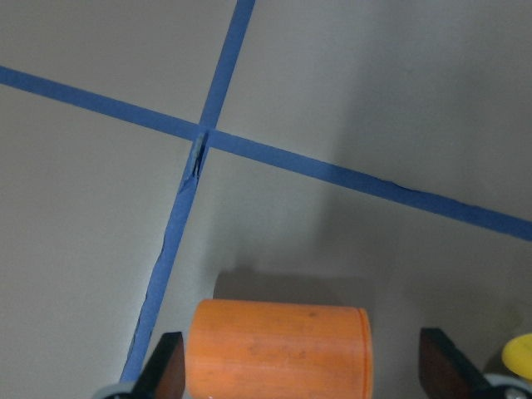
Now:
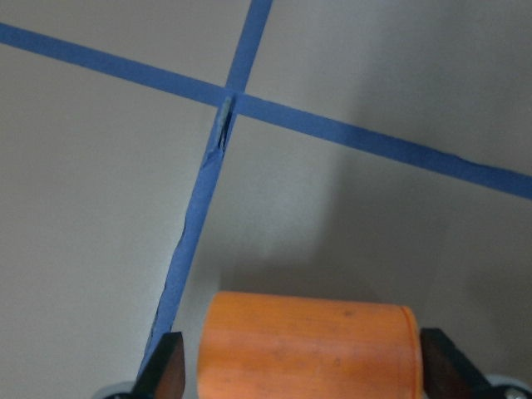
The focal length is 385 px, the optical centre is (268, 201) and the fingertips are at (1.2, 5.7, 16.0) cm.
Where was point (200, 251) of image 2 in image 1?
[177, 265]
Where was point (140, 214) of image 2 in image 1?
[124, 233]
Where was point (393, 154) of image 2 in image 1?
[340, 181]
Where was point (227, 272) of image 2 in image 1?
[201, 282]
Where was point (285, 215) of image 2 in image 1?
[251, 234]
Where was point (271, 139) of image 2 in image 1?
[238, 168]
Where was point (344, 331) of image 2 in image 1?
[309, 329]
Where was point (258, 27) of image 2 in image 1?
[227, 74]
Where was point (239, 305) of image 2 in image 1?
[221, 309]
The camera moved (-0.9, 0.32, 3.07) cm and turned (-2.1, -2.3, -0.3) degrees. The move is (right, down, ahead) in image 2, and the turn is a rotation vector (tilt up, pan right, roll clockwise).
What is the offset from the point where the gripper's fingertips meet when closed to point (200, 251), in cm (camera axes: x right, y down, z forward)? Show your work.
In image 1: (177, 265)
Lens distortion: small
Corrected for the turn = (177, 265) rotated by (2.1, 2.3, 0.3) degrees = (193, 250)
Disparity in x = 193 − 200 = -7 px, too small to triangulate
Estimated depth ≈ 18.7 cm
Right of the camera = (x − centre x) × depth ÷ focal length = (200 − 268) × 18.7 ÷ 385 = -3.3 cm
Down from the camera = (y − centre y) × depth ÷ focal length = (251 − 201) × 18.7 ÷ 385 = 2.4 cm
From the fingertips = (right, down, depth) − fingertips = (-3.3, 2.4, 18.7) − (1.2, 5.7, 16.0) = (-4.5, -3.3, 2.7) cm
Between the fingers? no
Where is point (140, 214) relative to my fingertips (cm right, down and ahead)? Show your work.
In image 1: (124, 233)
Lens distortion: small
Corrected for the turn = (124, 233) rotated by (2.1, 2.3, 0.3) degrees = (142, 218)
Disparity in y = 218 − 214 = 4 px, too small to triangulate
Estimated depth ≈ 19.0 cm
Right of the camera = (x − centre x) × depth ÷ focal length = (140 − 268) × 19.0 ÷ 385 = -6.3 cm
Down from the camera = (y − centre y) × depth ÷ focal length = (214 − 201) × 19.0 ÷ 385 = 0.6 cm
From the fingertips = (right, down, depth) − fingertips = (-6.3, 0.6, 19.0) − (1.2, 5.7, 16.0) = (-7.5, -5.1, 3.0) cm
Between the fingers? no
